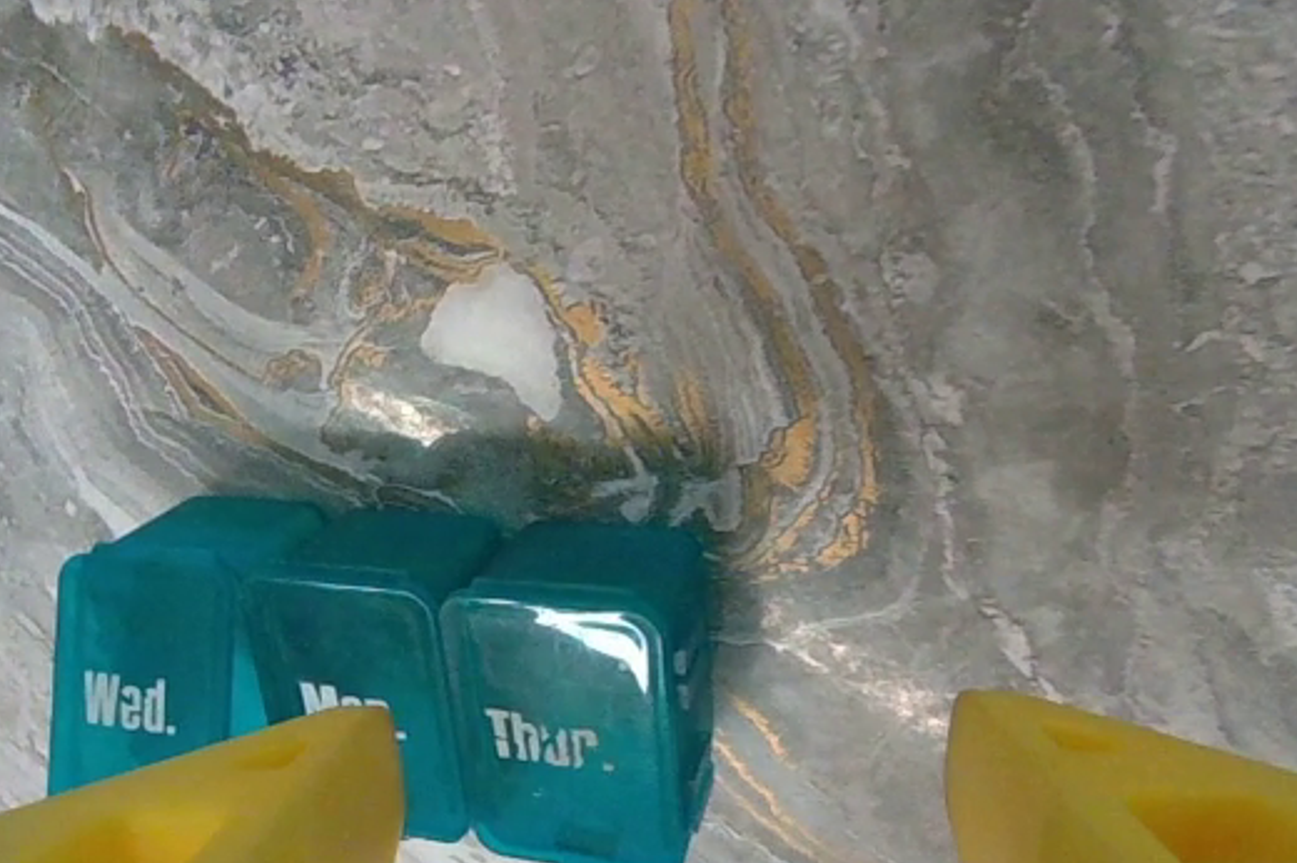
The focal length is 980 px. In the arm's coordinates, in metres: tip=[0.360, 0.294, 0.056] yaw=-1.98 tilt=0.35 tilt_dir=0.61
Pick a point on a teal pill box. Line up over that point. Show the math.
Teal pill box: pixel (400, 652)
Going straight down, the gripper lands at: (756, 570)
Gap right in the picture ≈ -0.040 m
Gap up in the picture ≈ -0.005 m
Picture right, in the arm's axes = (cos(yaw), sin(yaw)) = (cos(-1.98), sin(-1.98)) = (-0.398, -0.917)
Picture up, in the arm's axes = (-sin(yaw), cos(yaw)) = (0.917, -0.398)
Move = gap right × picture right + gap up × picture up = -0.040 × (-0.398, -0.917) + (-0.005) × (0.917, -0.398) = (0.011, 0.039) m
Target = tip + move = (0.360, 0.294) + (0.011, 0.039) = (0.371, 0.333) m
Length of the move = √(0.011² + 0.039²) = 0.041 m
Lined up already (within 0.02 m)? 0.041 ≥ 0.02, so no
